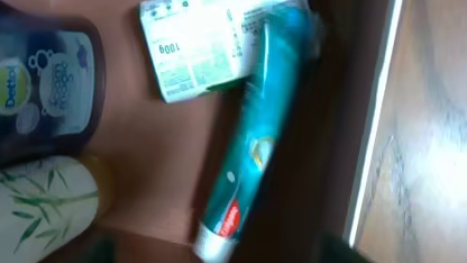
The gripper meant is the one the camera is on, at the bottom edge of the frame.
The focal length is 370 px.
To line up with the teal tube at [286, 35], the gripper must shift right.
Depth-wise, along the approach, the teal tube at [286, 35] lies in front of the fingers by 10.8 cm.
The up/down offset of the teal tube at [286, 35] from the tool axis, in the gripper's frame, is 3.2 cm up.
